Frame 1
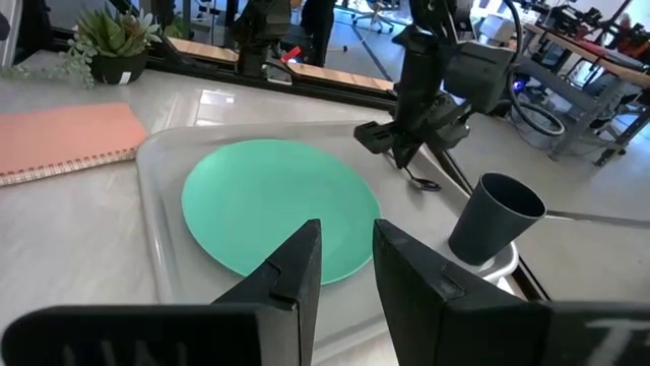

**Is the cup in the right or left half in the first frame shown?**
right

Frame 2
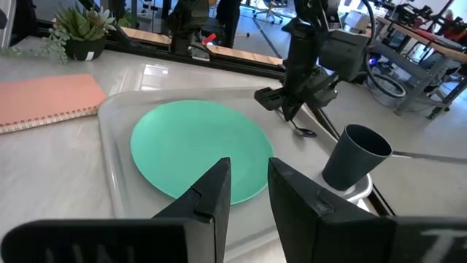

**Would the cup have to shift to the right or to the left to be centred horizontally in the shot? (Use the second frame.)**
left

